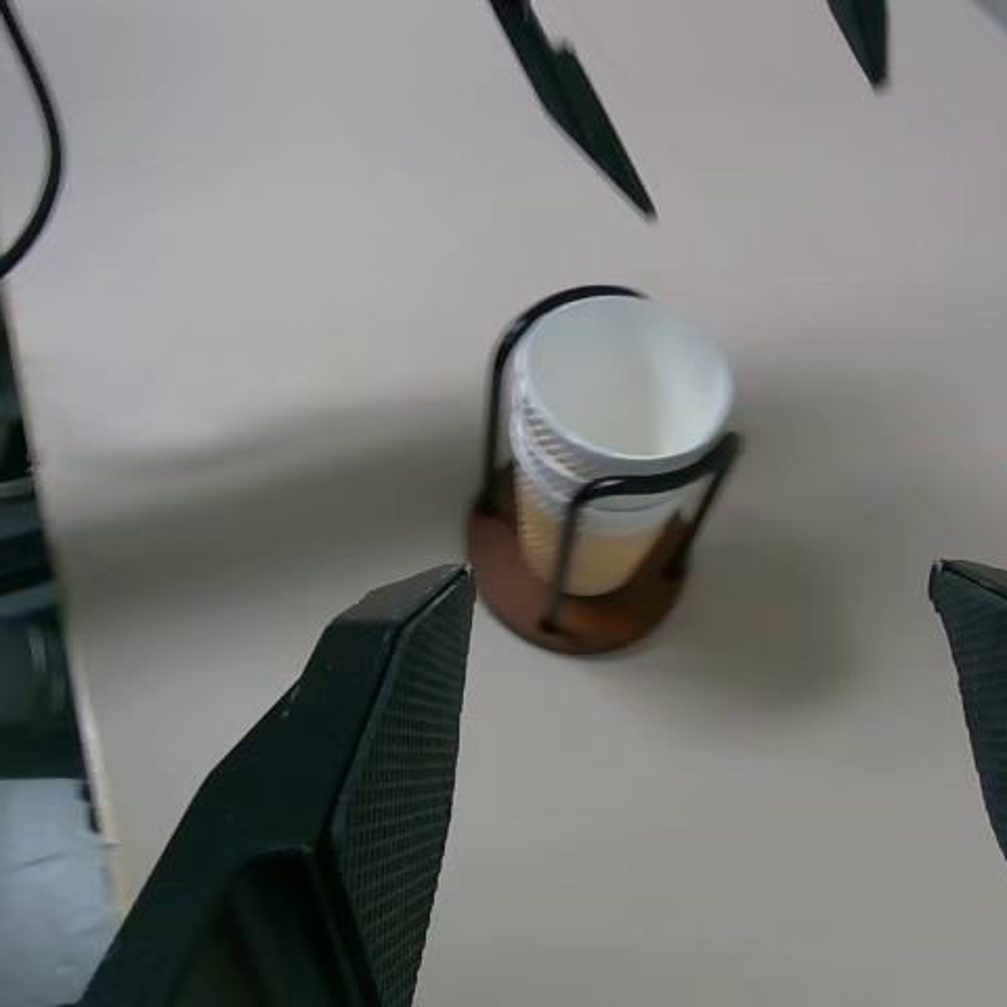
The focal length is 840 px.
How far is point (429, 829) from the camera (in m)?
0.080
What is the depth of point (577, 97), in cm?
22.4
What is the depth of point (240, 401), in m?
0.413
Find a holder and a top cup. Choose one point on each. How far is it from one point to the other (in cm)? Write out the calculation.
Holder: pixel (569, 624), depth ≈ 37.5 cm
Top cup: pixel (624, 389), depth ≈ 29.3 cm
Gap across the image ≈ 9.7 cm
Depth gap = 37.5 - 29.3 = 8.2 cm
Distance = √(gap across the image² + depth gap²) = √(9.7² + 8.2²) = 12.7 cm
